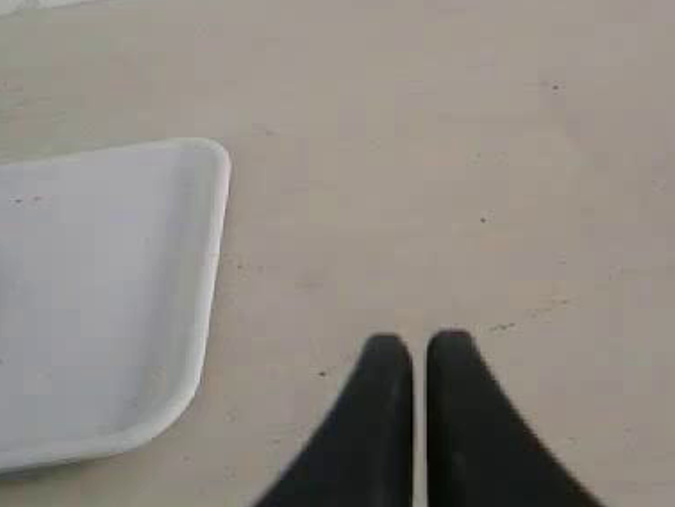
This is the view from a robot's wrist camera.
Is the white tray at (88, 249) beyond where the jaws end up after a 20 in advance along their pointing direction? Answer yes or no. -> No.
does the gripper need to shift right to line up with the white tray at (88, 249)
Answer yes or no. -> No.
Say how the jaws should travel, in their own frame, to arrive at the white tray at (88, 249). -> Left by 6.1 in, down by 4.4 in, forward by 11.0 in.
